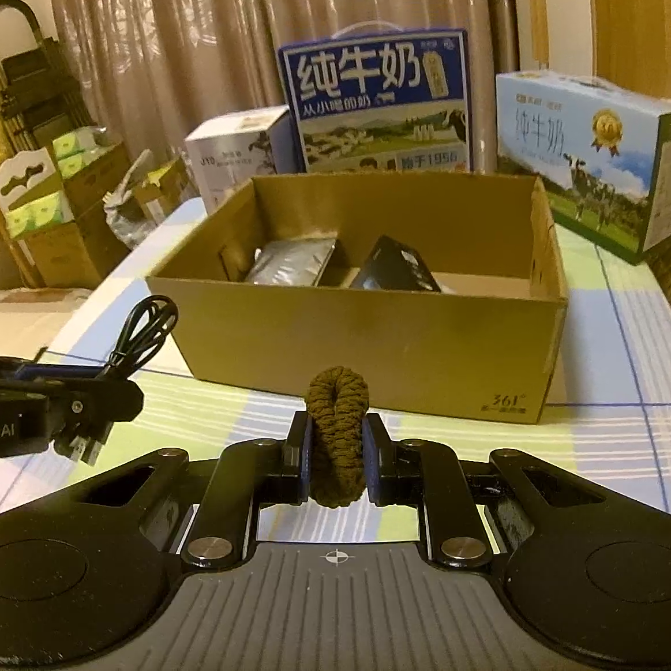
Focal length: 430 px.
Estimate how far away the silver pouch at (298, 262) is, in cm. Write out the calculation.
True size ≈ 8.9 cm
Edge pixels: (251, 268), (330, 259)
Size in pixels = √((330 − 251)² + (268 − 259)²) = 80 px
Distance = focal length × true size / size in pixels = 430 × 8.9 / 80 = 47.8 cm
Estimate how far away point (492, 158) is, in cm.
132.4
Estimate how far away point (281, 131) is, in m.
0.521
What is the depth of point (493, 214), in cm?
42.9
